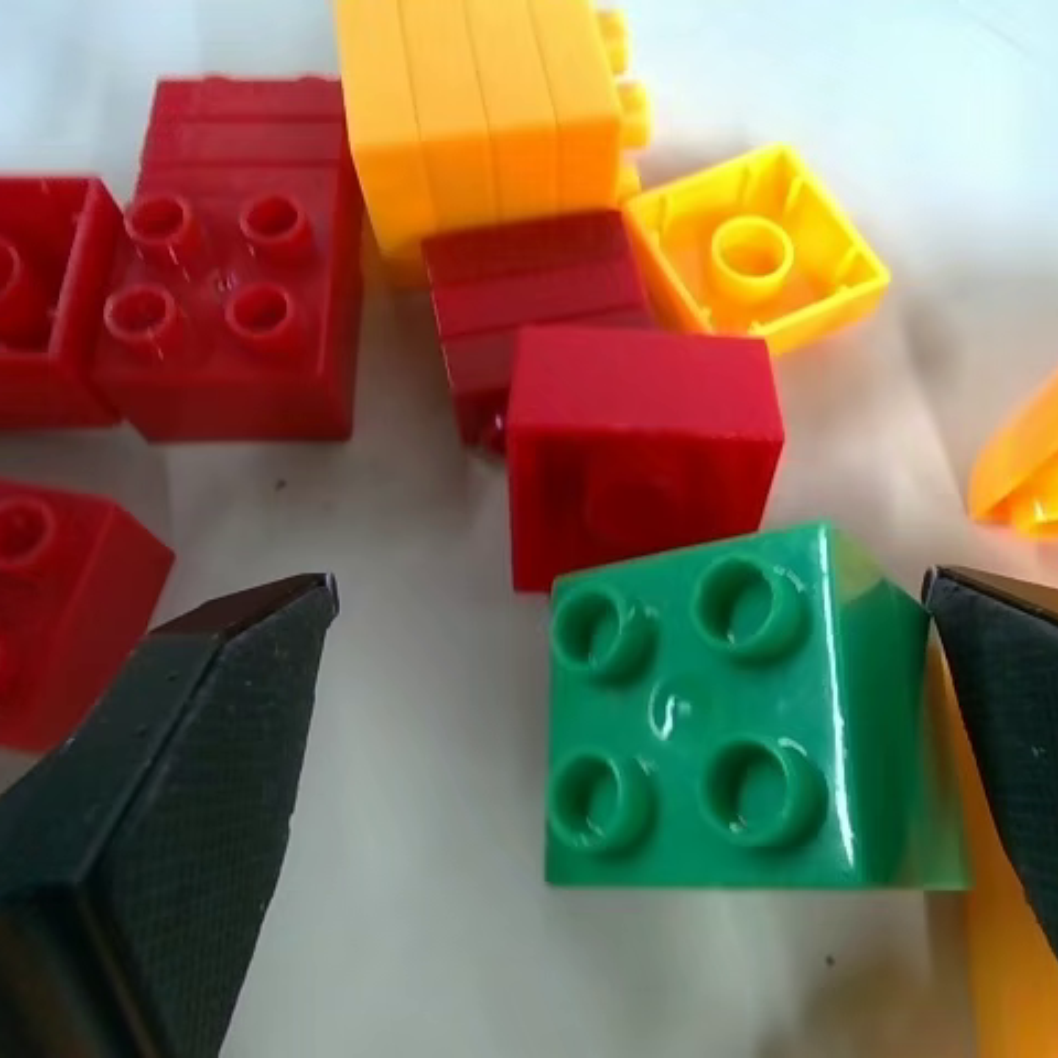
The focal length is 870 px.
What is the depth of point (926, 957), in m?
0.103
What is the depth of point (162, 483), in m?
0.124
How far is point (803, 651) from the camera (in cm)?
8.0
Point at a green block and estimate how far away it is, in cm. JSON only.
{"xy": [730, 708], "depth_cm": 8.3}
